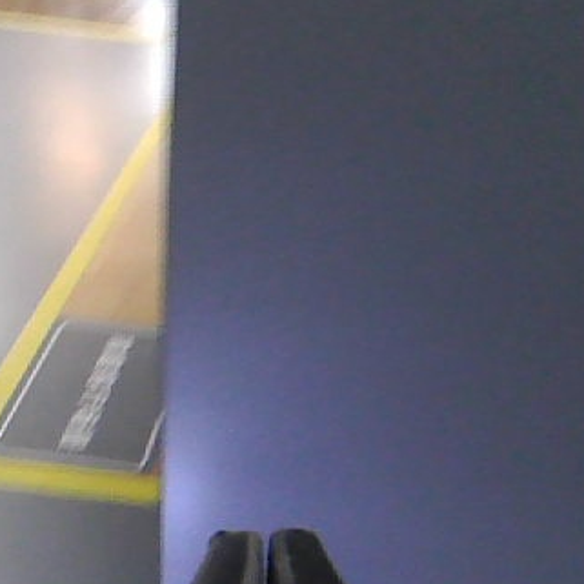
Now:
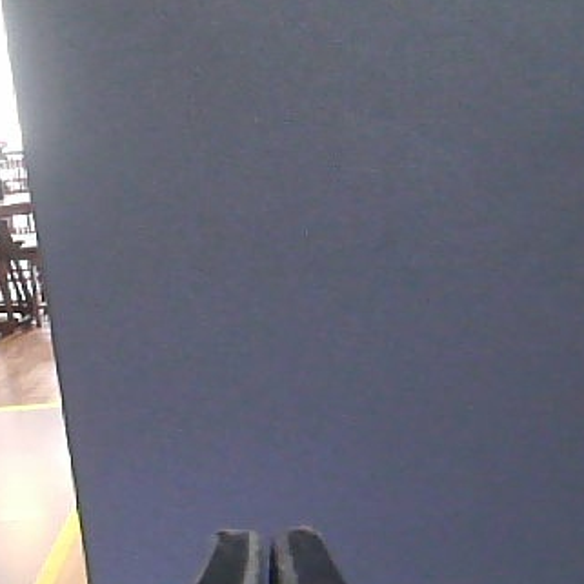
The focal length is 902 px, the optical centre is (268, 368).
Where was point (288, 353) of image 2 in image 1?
[413, 121]
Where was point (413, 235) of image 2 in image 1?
out of view
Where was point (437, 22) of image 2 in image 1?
out of view
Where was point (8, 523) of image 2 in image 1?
[67, 160]
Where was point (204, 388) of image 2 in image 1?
[315, 140]
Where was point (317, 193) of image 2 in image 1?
out of view
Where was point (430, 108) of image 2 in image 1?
out of view
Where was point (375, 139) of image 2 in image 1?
out of view
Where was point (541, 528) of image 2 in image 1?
out of view
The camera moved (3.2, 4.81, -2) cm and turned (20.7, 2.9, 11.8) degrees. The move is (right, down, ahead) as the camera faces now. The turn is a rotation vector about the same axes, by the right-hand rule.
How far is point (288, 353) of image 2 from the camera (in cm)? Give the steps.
Same point in image 1: (413, 121)
Lens distortion: small
With the camera's turn undone = (413, 121) rotated by (-20.7, -2.9, -11.8) degrees = (344, 433)
Shift in y = 433 - 353 = 80 px
Pixels from centre = 433 - 368 = 65 px
Depth = (focal length · move down - pixels from centre · move ahead) / shift = (902 · 4.81 - 65 · (-2)) / 80 = (4338.62 - (-130)) / 80 = 4468.62 / 80 = 55.9 cm
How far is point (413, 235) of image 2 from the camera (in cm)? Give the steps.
Same point in image 1: out of view, so can't triangulate
Estimated depth ≈ 53.2 cm
